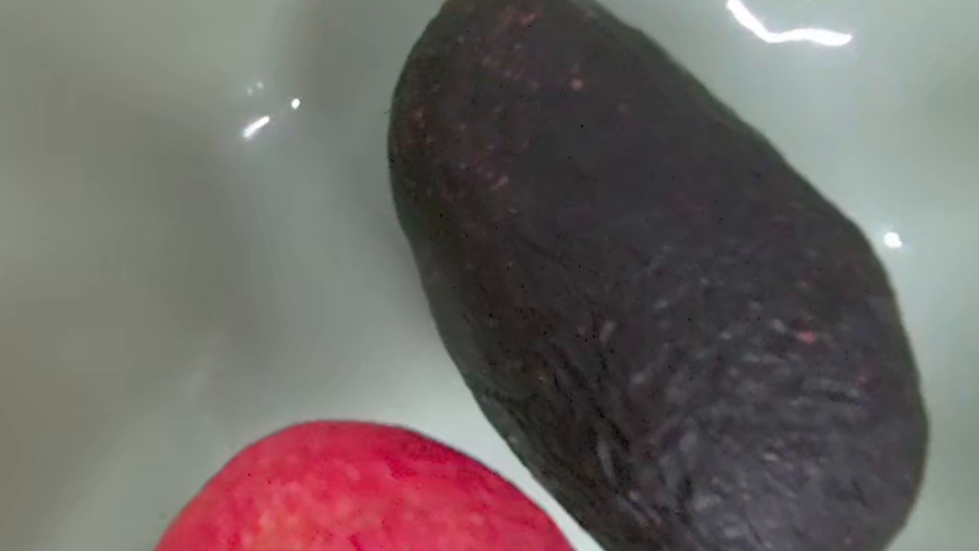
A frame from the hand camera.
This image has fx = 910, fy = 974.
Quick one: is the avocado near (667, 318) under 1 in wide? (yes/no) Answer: no
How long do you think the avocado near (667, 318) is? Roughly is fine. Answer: About 9 cm, I think.
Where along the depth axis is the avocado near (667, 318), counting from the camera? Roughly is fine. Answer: Somewhere near 11 cm.
